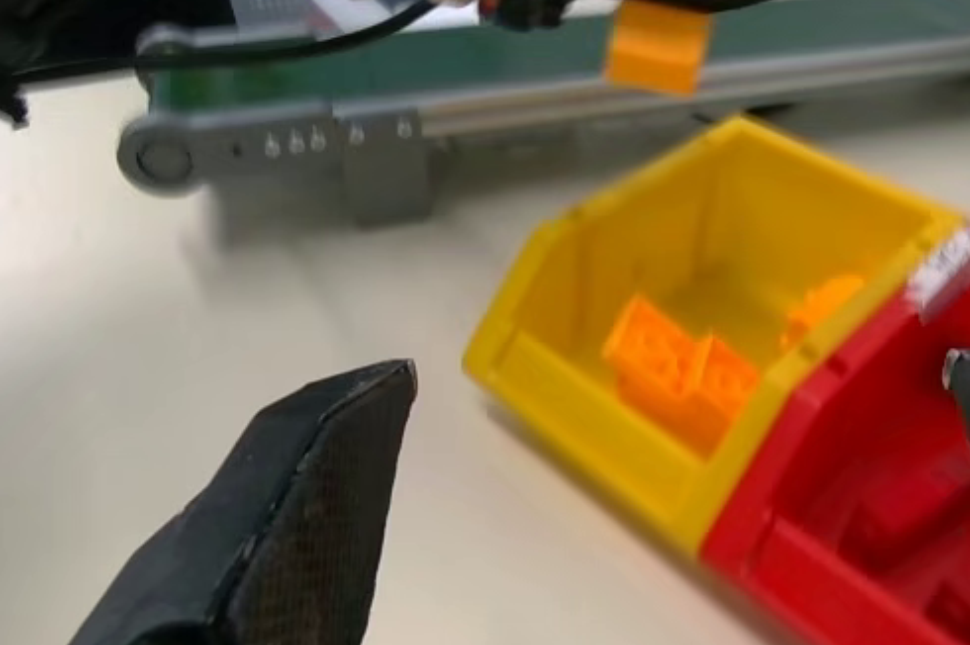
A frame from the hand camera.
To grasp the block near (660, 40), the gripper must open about 3 centimetres.
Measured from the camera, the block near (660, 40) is 24 centimetres away.
